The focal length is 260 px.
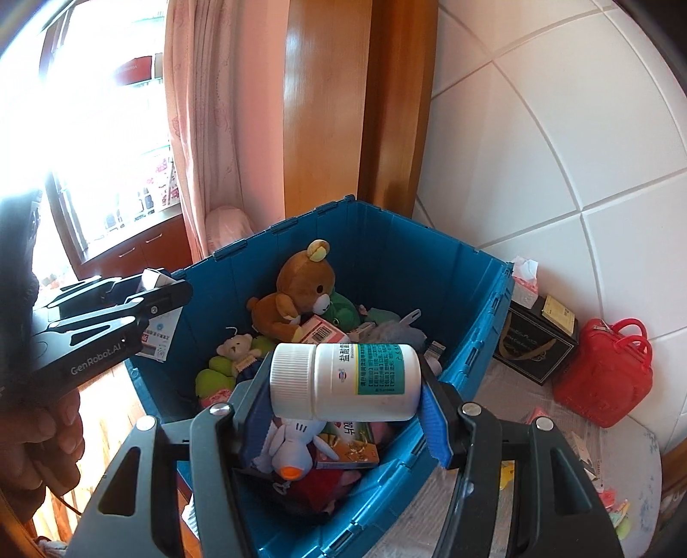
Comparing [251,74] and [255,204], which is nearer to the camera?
[251,74]

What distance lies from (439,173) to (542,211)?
0.965 feet

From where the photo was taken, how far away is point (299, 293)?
442 millimetres

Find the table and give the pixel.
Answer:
[627, 446]

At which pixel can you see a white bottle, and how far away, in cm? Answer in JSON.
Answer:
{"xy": [348, 382], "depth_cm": 9.3}

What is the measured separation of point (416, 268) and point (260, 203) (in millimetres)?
981

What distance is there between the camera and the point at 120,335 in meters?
0.09

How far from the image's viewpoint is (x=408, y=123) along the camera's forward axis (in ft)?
1.68

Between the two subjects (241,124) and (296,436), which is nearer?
(296,436)

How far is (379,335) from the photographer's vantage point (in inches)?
17.05

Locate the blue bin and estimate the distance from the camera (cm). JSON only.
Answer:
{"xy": [468, 300], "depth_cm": 52.8}

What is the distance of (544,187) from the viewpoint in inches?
17.88

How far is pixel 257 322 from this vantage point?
44.4cm

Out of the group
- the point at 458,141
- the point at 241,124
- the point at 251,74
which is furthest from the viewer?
the point at 241,124

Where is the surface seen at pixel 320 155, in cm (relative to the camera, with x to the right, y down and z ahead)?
(-6.5, -37.6, 66.7)

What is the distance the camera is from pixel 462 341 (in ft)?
1.49

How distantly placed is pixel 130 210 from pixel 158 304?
1.47 meters

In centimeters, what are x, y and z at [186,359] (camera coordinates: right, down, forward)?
(-26.8, 11.8, 38.1)

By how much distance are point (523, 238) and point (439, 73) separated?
483 millimetres

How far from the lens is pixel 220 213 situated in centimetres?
116.6
